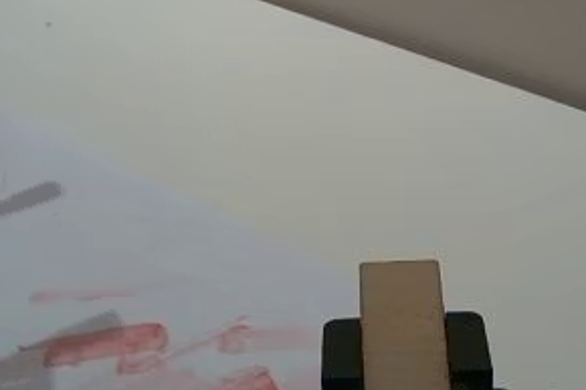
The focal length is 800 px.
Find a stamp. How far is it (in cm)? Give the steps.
Pixel: (409, 382)
Edges: (365, 384), (449, 379)
Apparent size = √((449 − 365)² + (384 − 379)²) = 84 px
Actual size ≈ 1.6 cm
Distance = focal length × actual size / apparent size = 800 × 1.6 / 84 = 15.2 cm
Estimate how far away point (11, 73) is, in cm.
41.3
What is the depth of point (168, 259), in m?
0.316
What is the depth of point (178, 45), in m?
0.434
